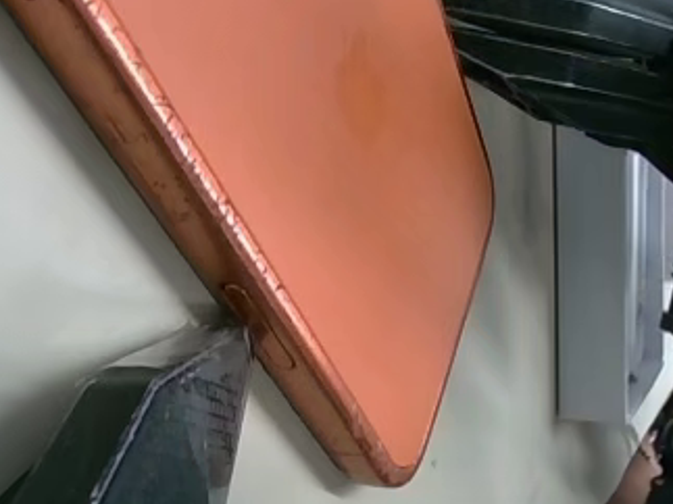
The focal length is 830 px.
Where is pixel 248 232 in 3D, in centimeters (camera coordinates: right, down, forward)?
(-1.0, -0.2, 9.4)

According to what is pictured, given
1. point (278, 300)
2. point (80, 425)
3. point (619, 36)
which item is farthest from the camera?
point (619, 36)

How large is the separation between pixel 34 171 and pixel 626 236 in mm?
189

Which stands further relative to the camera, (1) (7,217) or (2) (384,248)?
(2) (384,248)

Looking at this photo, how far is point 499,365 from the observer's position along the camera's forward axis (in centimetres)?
18.9

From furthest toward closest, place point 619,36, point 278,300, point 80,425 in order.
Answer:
point 619,36
point 278,300
point 80,425

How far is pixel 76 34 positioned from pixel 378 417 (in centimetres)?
6.6

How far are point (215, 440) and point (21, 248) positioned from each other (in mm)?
26

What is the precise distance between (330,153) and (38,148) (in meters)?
0.04

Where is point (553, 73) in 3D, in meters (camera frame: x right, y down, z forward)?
(0.041, -0.034, 0.153)

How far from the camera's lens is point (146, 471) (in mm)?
67

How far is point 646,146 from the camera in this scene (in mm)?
174

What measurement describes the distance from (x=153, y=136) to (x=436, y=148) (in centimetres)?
7.1

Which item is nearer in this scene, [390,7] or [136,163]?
[136,163]

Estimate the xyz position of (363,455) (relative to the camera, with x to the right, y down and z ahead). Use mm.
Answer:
(4, 29, 118)

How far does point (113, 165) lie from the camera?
8.9 cm

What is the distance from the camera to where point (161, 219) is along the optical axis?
0.305 ft

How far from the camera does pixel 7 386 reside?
0.08 metres

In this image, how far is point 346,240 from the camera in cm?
11.2

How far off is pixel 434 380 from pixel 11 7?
0.08 meters

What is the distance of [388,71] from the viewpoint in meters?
0.13

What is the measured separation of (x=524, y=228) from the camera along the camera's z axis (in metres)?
0.21

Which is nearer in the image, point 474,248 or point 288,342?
point 288,342
